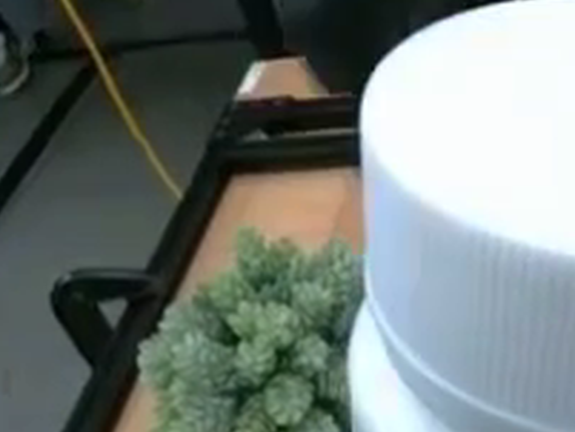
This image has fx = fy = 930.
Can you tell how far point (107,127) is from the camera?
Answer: Around 2.754 m.
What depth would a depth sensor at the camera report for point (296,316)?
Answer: Point (296,316) sits about 0.425 m away.
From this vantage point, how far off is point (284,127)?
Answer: Roughly 0.802 m from the viewpoint.
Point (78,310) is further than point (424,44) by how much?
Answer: Just about 0.600 m.
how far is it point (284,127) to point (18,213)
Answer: They're about 1.847 m apart.
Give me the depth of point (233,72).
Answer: 2.809 m or so.
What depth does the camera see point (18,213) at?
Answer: I'd estimate 2.526 m.
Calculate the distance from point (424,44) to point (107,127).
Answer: Straight line: 2.737 m.
